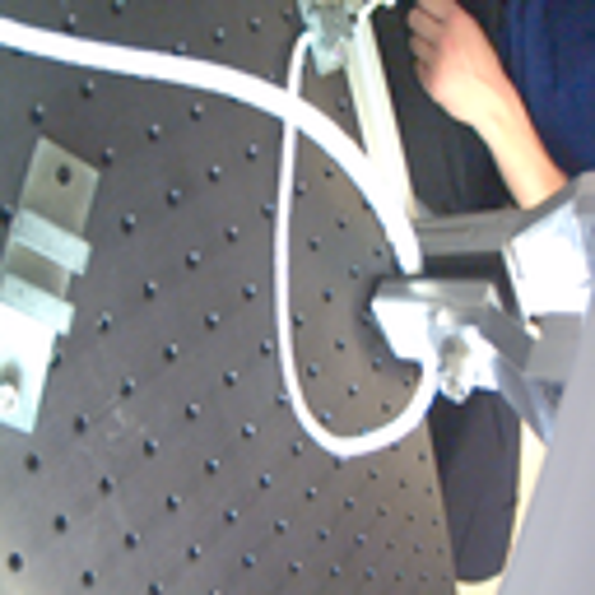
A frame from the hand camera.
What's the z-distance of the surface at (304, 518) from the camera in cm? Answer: 28.4
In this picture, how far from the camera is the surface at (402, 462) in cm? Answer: 34.2
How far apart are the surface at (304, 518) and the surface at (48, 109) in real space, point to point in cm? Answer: 21.6
